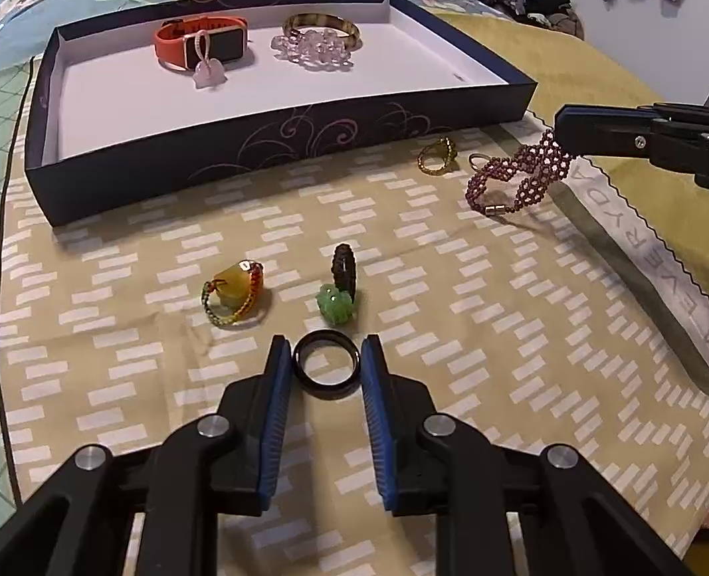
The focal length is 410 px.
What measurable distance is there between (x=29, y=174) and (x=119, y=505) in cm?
12.6

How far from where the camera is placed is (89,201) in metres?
0.141

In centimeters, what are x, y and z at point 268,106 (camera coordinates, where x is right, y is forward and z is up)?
(-4.8, 21.2, 10.2)

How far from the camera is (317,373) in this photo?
0.132 metres

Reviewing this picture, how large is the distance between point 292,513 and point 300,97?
0.701 ft

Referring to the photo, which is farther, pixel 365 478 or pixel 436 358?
pixel 436 358

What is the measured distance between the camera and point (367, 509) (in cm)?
11.0

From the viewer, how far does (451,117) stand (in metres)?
0.219

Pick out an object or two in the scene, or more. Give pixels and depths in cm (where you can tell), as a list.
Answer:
- dark shallow box (253, 142): 16.5 cm
- gold ring (436, 155)
- clear bead bracelet (313, 48)
- orange watch (201, 41): 20.8 cm
- purple beaded bracelet (519, 171)
- green charm (336, 304): 13.6 cm

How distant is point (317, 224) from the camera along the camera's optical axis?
16.9 cm

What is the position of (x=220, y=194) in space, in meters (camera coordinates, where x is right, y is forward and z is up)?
(-0.058, 0.168, 0.040)

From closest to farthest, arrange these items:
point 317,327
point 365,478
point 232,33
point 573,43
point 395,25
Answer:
point 365,478 < point 317,327 < point 232,33 < point 395,25 < point 573,43

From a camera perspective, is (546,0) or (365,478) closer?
(365,478)

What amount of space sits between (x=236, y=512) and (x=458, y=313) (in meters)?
0.112

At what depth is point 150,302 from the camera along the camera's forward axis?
133 millimetres

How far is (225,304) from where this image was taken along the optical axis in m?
0.134

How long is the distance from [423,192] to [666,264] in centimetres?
16.9

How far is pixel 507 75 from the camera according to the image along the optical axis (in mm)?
254
